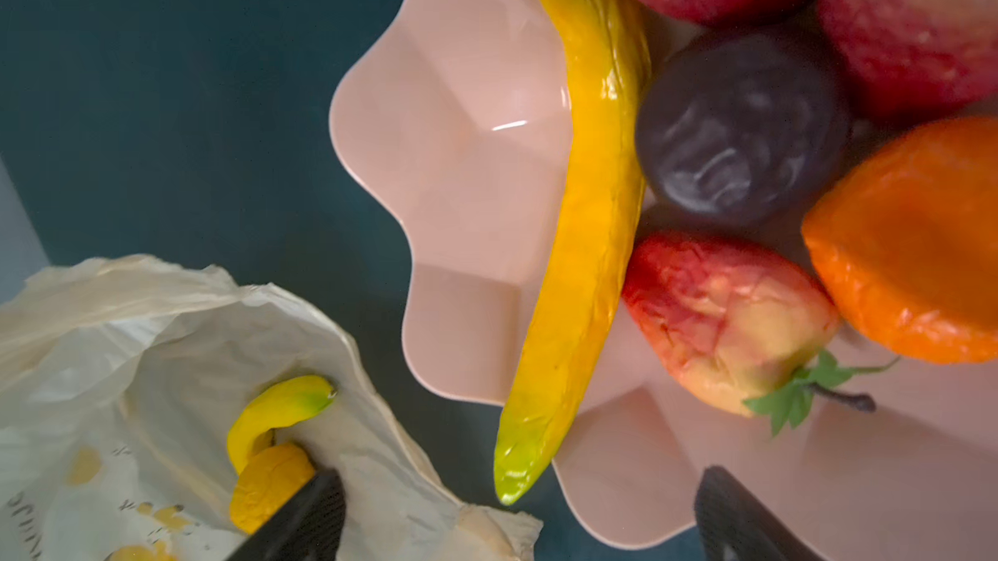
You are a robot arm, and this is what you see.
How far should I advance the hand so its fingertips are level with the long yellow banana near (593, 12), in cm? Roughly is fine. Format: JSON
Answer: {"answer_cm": 8}
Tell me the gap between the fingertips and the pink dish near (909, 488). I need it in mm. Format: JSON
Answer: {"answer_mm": 128}
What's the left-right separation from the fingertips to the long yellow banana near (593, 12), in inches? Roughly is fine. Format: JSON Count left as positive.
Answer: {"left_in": -1}
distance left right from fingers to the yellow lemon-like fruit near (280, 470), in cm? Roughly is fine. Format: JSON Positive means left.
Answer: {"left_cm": 17}
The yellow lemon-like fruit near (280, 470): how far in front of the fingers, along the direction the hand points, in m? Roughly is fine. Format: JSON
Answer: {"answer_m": 0.15}
